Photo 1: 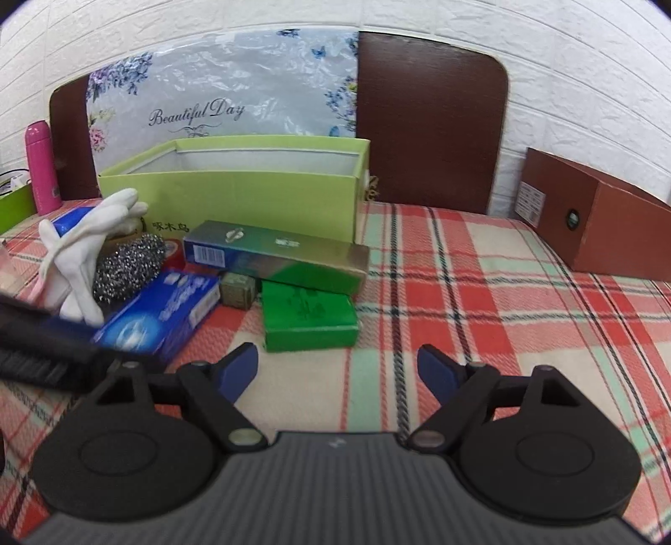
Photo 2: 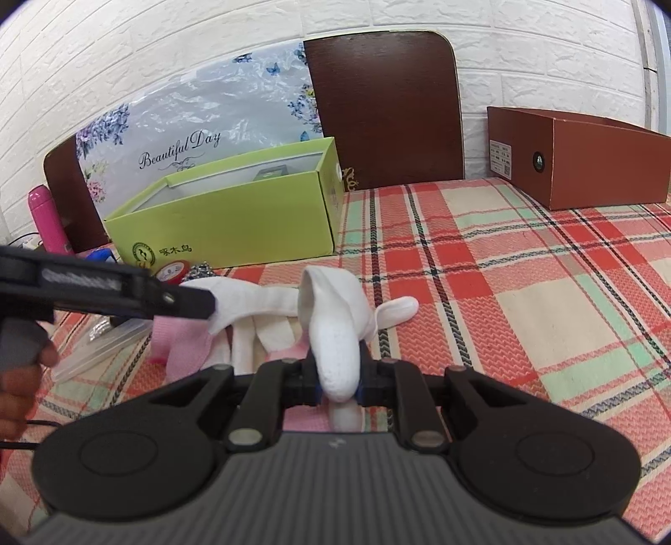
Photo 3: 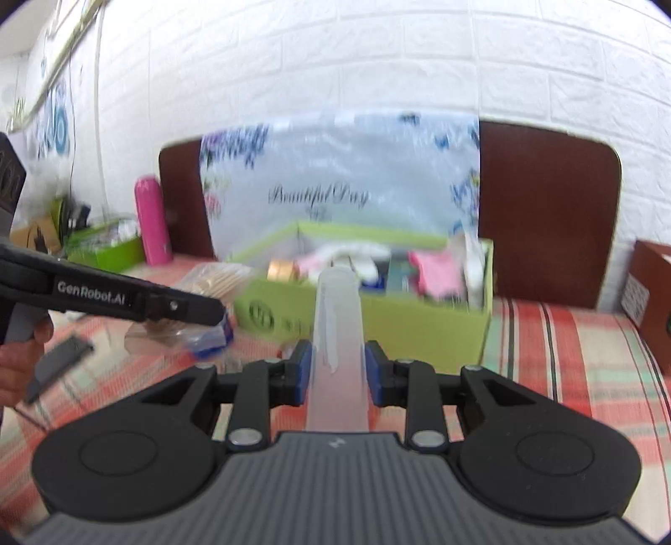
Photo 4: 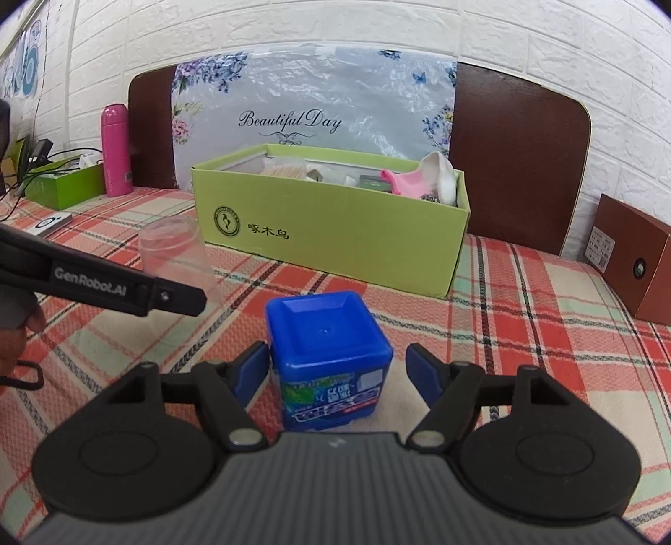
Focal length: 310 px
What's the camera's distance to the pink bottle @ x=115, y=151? 48.2 cm
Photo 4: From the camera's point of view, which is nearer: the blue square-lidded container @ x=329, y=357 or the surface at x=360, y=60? the blue square-lidded container @ x=329, y=357
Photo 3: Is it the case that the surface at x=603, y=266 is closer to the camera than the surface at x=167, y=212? yes
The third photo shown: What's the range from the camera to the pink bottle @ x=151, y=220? 57.6 cm
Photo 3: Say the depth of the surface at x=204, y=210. 57.7 cm
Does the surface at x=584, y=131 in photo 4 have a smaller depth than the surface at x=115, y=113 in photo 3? yes
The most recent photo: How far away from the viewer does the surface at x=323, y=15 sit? 35.7 cm
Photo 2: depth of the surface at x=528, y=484 3.7 cm
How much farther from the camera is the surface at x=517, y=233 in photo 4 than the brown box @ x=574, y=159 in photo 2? 14.1 cm
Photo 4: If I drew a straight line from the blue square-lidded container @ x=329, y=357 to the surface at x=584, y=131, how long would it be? 46.5 cm
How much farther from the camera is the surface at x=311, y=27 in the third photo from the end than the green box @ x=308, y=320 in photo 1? 15.8 cm
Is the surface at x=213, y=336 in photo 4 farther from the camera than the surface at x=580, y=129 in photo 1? no
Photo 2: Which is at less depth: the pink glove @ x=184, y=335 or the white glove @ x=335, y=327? the white glove
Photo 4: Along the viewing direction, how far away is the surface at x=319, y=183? 25.6 cm
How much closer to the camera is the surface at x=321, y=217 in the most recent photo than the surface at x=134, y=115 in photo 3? 33.2 cm
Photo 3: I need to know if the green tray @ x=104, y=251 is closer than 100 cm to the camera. yes
